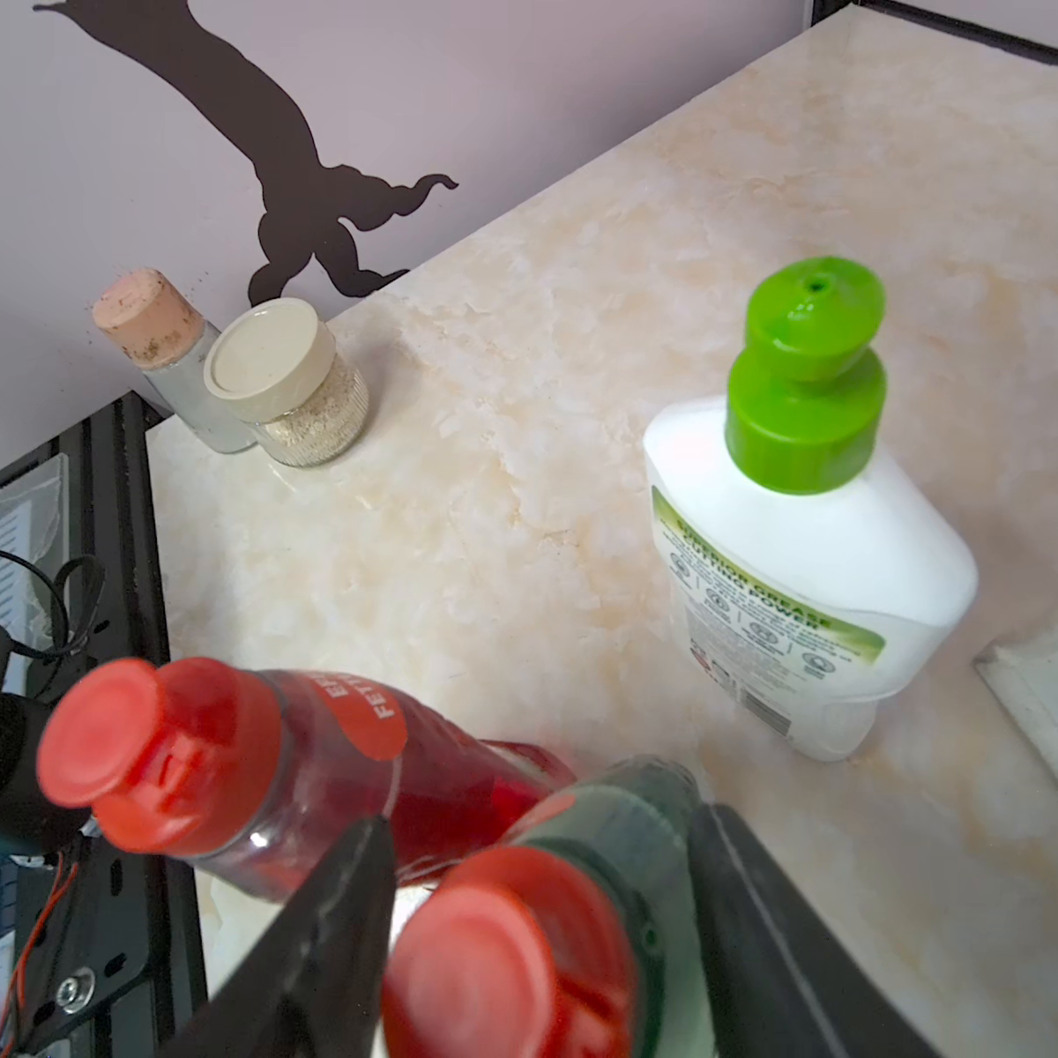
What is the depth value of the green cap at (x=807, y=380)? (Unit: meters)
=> 0.110 m
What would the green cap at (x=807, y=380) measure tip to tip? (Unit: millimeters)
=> 44 mm
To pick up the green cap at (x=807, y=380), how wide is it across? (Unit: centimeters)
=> 2.9 cm
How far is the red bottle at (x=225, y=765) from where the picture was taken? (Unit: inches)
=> 3.8 in
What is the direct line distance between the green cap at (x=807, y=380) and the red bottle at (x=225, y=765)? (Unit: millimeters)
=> 119 mm
